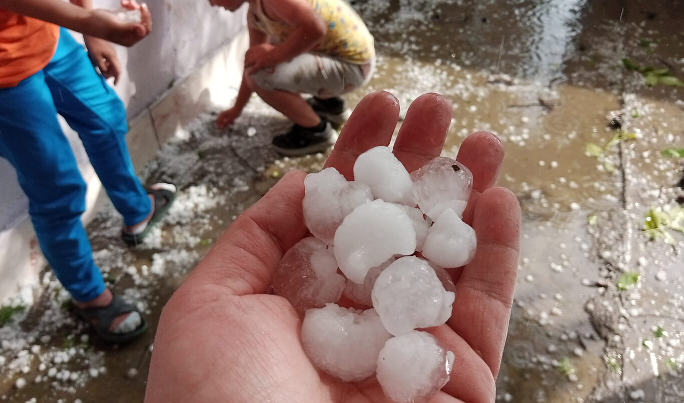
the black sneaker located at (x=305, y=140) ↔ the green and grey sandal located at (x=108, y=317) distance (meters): 0.75
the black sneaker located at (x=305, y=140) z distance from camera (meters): 1.86
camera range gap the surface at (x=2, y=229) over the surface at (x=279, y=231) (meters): 0.34
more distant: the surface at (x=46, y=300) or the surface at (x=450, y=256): surface at (x=46, y=300)
